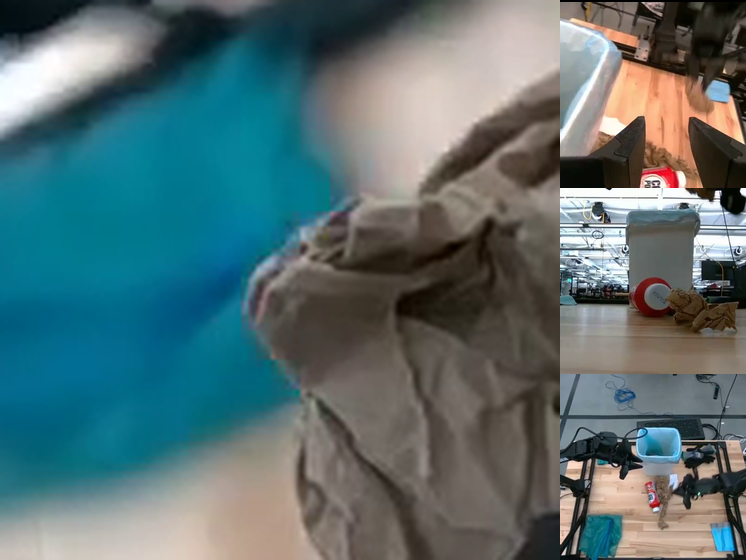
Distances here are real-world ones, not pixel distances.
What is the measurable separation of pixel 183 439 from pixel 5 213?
169 mm

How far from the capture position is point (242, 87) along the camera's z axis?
22.81 inches

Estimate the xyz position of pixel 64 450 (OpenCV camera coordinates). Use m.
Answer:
(-0.086, 0.071, 0.514)

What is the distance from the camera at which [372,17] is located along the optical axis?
24.60 inches

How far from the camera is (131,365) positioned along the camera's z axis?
515mm

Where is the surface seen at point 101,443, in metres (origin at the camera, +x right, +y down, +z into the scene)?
(-0.070, 0.067, 0.504)

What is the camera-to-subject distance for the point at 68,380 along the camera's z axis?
52.5 cm

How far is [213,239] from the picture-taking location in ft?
1.729

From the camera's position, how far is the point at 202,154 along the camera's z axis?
569 millimetres

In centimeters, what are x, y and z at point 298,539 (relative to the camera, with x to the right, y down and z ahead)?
(0.8, 9.5, 43.7)

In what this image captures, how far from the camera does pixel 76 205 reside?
58.9cm

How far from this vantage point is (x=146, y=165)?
0.583m

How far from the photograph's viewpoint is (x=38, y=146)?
0.630 metres
